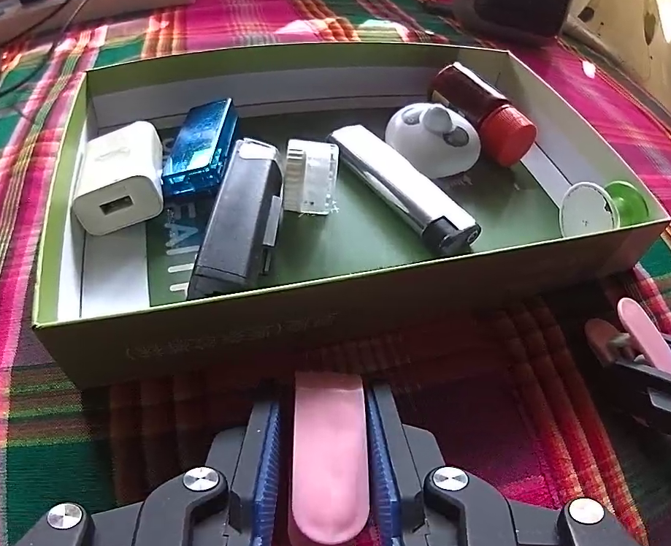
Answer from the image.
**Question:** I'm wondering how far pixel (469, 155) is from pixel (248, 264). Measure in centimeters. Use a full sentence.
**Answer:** The segment joining pixel (248, 264) and pixel (469, 155) has a length of 12.1 cm.

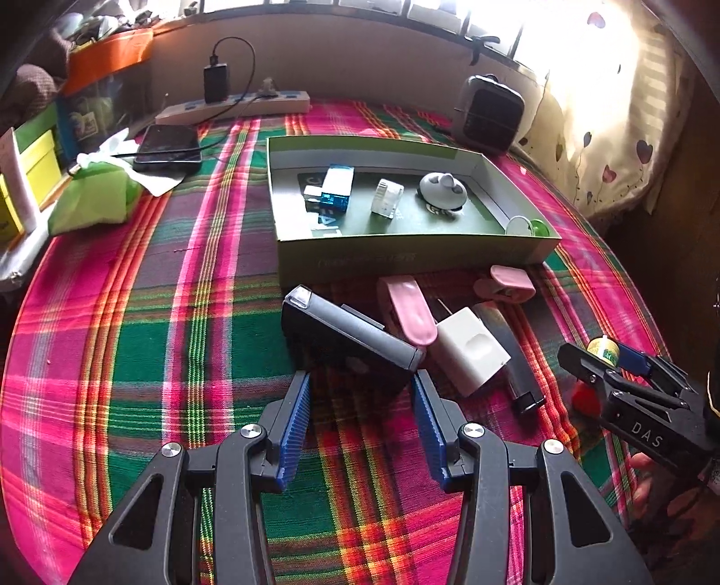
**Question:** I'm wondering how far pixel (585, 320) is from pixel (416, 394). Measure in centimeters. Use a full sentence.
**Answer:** The segment joining pixel (416, 394) and pixel (585, 320) has a length of 20.7 cm.

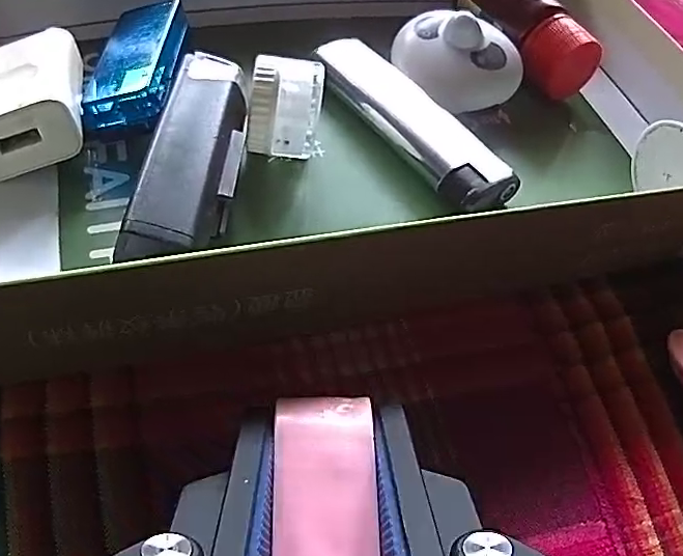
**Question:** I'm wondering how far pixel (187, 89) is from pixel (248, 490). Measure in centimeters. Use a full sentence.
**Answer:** The segment joining pixel (248, 490) and pixel (187, 89) has a length of 10.0 cm.

